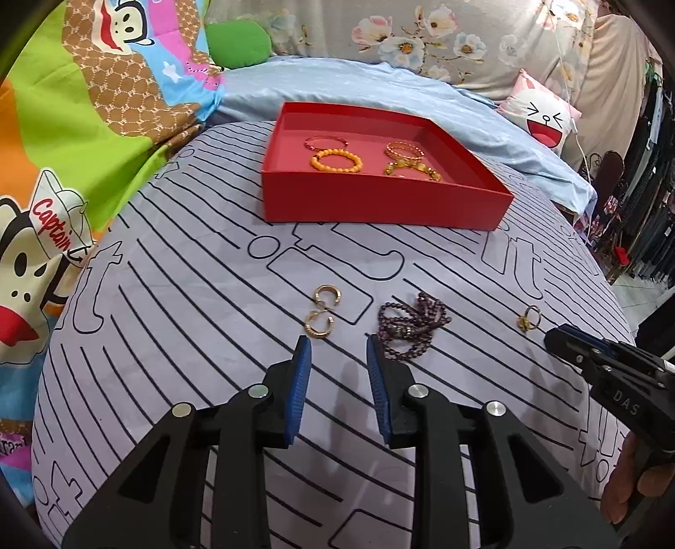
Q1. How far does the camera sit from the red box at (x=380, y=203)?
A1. 21.0 cm, roughly.

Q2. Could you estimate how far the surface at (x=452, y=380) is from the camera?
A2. Close to 14.5 cm.

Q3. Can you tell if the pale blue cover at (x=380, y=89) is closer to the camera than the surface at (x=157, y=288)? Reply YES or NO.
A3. NO

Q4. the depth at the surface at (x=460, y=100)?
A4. Around 80.2 cm.

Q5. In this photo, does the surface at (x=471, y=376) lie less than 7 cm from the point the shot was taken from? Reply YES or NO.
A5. NO

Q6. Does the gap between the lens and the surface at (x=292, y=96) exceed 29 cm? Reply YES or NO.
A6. YES

